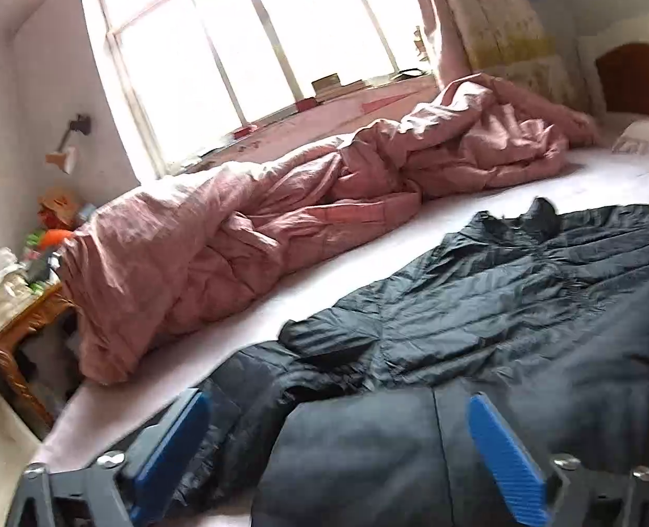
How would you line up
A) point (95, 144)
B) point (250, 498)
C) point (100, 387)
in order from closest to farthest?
point (250, 498)
point (100, 387)
point (95, 144)

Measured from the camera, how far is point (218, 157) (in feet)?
4.034

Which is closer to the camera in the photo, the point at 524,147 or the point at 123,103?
the point at 524,147

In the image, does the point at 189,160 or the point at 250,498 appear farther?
the point at 189,160

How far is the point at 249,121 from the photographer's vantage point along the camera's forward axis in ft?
4.356

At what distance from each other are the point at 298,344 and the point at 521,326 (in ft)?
0.710

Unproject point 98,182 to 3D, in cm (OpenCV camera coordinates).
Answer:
(-107.9, -42.2, 123.2)

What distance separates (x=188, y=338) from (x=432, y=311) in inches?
15.39

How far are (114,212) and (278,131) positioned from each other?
88.2cm

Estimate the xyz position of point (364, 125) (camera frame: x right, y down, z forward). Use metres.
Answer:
(0.151, -0.546, 1.173)

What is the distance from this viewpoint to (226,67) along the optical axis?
124.1 centimetres

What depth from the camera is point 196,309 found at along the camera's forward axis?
0.494 meters

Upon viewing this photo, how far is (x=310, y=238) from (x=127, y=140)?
4.010 feet

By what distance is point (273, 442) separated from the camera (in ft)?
0.619

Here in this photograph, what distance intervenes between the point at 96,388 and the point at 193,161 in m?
1.077

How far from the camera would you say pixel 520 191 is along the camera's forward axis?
22.16 inches

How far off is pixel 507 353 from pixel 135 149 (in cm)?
160.4

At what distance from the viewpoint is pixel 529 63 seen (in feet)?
2.961

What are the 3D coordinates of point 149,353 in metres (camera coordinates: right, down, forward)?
(-0.313, 0.152, 0.494)

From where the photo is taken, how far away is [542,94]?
37.19 inches

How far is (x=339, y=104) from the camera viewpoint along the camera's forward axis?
115.2 centimetres

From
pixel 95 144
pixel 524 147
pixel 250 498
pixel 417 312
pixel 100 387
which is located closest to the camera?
pixel 250 498
